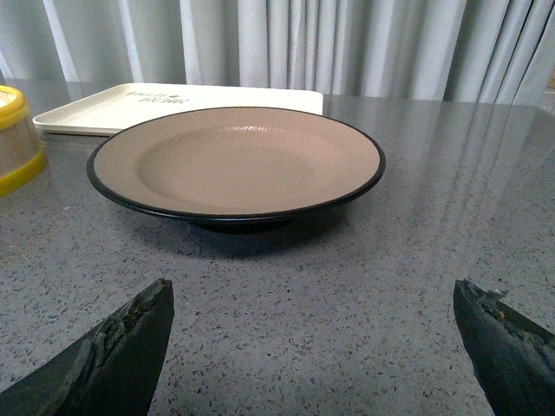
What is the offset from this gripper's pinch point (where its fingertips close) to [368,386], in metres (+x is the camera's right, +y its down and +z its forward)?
(0.032, 0.055, 0.051)

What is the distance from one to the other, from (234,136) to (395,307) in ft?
0.74

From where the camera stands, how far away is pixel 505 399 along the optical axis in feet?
0.26

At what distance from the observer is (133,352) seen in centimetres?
7.7

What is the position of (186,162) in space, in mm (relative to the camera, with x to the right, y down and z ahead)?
(-81, -44, 304)

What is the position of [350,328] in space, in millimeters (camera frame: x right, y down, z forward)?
(38, 61, 179)

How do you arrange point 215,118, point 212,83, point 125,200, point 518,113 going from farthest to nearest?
point 212,83, point 518,113, point 215,118, point 125,200

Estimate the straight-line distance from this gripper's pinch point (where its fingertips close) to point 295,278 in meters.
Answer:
0.11

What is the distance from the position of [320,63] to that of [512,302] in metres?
0.56

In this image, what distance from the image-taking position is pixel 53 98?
2.083ft

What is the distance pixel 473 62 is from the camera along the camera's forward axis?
0.62 m

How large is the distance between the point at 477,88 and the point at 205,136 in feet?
1.84

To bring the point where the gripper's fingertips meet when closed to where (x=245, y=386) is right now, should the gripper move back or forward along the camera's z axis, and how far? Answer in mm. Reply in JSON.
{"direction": "forward", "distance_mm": 51}

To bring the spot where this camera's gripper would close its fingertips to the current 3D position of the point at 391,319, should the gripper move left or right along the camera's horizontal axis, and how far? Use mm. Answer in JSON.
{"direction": "right", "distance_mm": 53}

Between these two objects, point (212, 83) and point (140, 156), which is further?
point (212, 83)

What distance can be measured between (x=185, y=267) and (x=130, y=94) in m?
0.54

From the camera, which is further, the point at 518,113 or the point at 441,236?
the point at 518,113

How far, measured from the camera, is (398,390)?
0.15 meters

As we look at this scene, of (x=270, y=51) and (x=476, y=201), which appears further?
(x=270, y=51)

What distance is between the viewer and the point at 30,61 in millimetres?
750

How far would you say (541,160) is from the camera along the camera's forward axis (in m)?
0.40

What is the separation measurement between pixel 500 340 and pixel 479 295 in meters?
0.01

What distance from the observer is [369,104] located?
62.2 centimetres

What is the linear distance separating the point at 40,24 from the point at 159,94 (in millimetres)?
331

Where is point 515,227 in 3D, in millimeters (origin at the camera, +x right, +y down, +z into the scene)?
(187, 12, 269)

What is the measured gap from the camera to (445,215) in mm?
283

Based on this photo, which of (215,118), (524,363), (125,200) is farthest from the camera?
(215,118)
